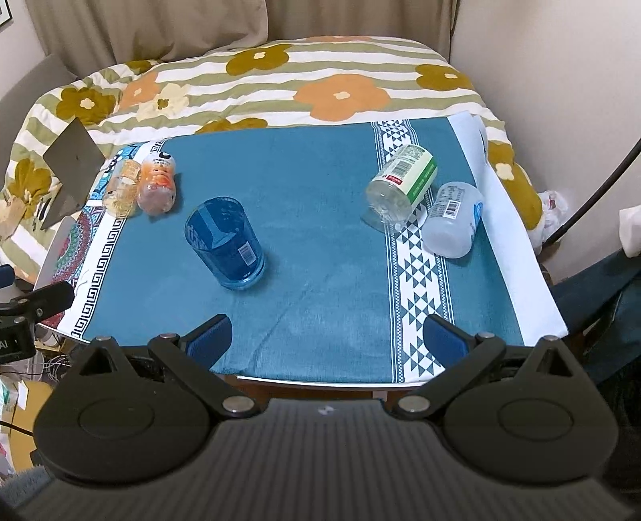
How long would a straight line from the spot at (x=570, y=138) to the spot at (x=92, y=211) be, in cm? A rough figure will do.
112 cm

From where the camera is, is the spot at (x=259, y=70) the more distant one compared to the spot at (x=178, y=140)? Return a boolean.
true

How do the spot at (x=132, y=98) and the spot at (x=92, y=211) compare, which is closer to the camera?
the spot at (x=92, y=211)

